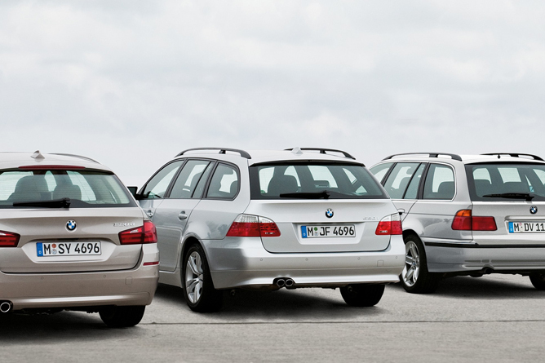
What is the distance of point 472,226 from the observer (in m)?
14.2

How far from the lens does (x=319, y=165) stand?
12.9 metres

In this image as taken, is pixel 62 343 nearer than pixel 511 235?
Yes

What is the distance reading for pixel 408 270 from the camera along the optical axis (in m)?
15.0

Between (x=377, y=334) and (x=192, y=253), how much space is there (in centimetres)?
256

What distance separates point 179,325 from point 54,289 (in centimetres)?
168

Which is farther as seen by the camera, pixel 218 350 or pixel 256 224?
pixel 256 224

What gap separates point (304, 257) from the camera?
12137mm

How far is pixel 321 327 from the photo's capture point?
11613 millimetres

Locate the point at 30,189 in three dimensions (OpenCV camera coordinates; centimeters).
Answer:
(-209, 7, 1081)

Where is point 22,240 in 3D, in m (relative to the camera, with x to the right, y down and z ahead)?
(-2.06, 0.48, 10.32)

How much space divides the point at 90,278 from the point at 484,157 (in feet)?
19.9

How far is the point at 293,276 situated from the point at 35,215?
2.82 metres

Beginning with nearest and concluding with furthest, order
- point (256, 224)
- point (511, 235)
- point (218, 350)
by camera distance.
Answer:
1. point (218, 350)
2. point (256, 224)
3. point (511, 235)

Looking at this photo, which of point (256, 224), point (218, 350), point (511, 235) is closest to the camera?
point (218, 350)

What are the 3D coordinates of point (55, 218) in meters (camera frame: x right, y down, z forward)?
(-1.81, 0.31, 10.46)

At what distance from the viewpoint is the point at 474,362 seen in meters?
9.36

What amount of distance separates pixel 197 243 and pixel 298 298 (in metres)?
2.03

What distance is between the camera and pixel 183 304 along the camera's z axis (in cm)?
1352

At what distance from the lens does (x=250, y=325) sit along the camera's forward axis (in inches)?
460

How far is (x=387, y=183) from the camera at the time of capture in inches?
636

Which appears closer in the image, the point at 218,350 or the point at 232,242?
the point at 218,350

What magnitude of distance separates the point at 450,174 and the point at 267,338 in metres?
4.81
